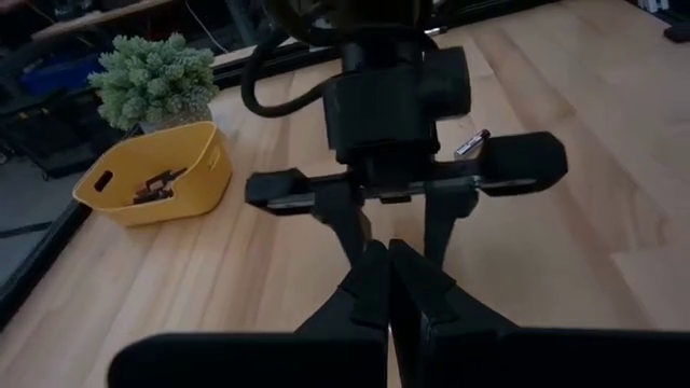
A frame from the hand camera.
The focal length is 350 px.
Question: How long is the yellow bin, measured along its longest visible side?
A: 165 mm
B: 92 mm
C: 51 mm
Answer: A

